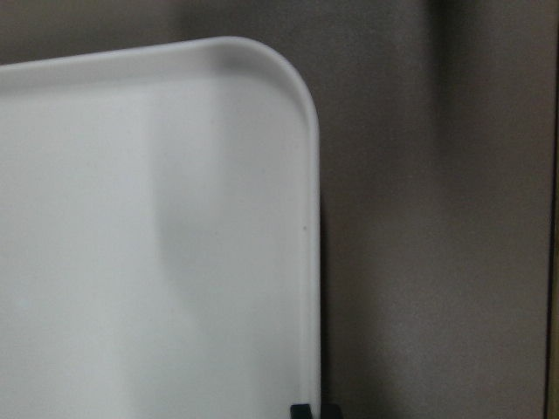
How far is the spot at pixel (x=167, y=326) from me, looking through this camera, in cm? 19.2
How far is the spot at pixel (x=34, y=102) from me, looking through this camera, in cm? 20.2
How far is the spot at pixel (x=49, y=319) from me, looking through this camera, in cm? 20.2
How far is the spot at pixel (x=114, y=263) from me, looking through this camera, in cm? 19.5
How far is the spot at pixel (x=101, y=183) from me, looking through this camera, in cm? 19.4
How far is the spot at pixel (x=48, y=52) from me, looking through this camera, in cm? 22.9
